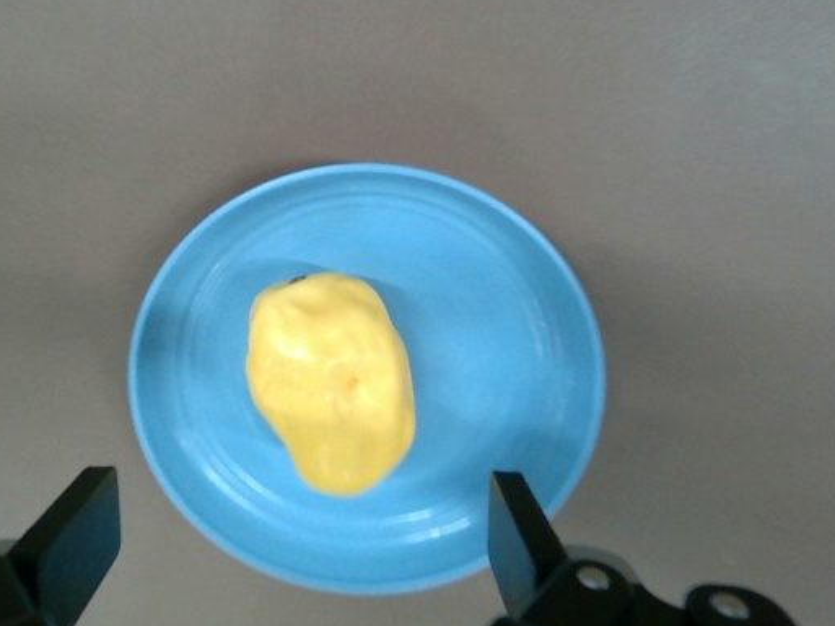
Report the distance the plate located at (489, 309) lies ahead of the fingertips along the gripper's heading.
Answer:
0.107m
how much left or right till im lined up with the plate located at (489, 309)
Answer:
Right 0.071m
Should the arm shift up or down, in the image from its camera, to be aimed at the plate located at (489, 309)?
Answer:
Up
